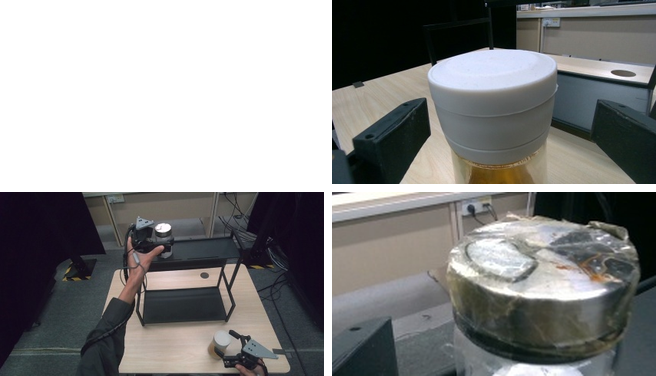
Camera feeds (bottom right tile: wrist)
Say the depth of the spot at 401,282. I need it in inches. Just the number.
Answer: 87.1
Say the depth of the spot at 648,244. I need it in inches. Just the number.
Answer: 41.8
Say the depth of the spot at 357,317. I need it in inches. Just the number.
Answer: 73.9
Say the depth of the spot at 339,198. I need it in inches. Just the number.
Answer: 55.9
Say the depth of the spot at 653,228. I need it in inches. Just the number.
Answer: 40.7
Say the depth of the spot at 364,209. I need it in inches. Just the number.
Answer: 53.3
